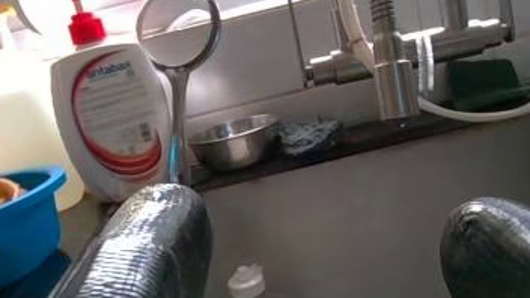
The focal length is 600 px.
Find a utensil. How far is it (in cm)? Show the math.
Location: (234, 145)
Endpoints: (197, 157), (277, 131)
Size in the image = √((277 − 197)² + (157 − 131)²) = 84 px
True size ≈ 7.4 cm
Distance from the camera = focal length × true size / size in the image = 600 × 7.4 / 84 = 52.9 cm
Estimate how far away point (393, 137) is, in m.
0.524
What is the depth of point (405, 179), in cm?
54.2
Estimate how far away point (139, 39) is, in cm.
53.8
